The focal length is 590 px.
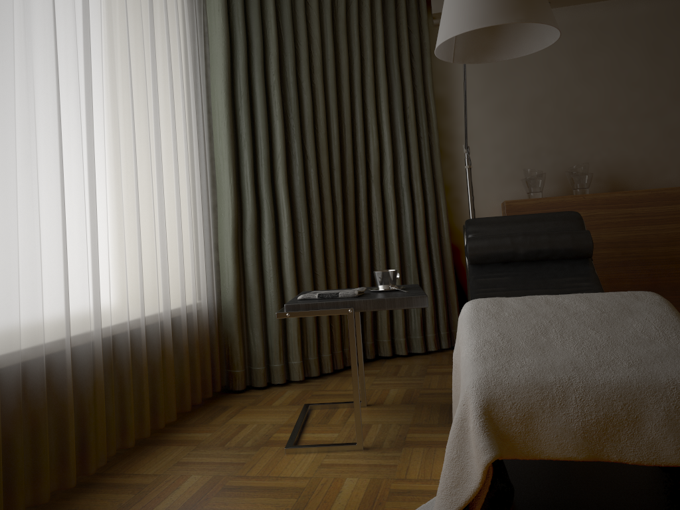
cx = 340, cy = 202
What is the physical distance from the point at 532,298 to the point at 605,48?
262 cm

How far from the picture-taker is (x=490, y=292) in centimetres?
264

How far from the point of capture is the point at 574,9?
3867mm

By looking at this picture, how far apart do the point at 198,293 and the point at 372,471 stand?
4.22 ft

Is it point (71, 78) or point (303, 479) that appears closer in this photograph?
point (303, 479)

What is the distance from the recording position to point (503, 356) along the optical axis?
1545mm

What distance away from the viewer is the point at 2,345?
5.37ft

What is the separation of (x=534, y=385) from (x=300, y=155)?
2029 millimetres

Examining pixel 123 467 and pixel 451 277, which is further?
pixel 451 277

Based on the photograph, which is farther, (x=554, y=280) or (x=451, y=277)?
(x=451, y=277)

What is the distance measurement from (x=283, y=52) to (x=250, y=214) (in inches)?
36.7

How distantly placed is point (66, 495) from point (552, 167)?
3233mm

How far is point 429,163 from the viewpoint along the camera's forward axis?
373 centimetres

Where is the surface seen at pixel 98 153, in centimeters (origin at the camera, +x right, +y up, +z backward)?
(-87, 18, -212)

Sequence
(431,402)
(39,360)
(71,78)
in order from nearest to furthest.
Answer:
(39,360)
(71,78)
(431,402)

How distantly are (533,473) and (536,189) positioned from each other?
210cm

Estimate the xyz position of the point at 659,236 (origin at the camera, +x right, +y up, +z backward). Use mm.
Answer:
(1795, -190, -3294)

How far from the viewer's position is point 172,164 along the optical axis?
8.59 ft

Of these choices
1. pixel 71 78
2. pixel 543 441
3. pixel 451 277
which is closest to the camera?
pixel 543 441

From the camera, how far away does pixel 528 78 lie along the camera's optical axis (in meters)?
3.91

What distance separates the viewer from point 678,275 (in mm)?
3263

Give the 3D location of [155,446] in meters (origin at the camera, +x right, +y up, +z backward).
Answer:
(-0.71, -0.93, -2.24)

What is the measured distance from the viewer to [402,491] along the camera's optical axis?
170 centimetres
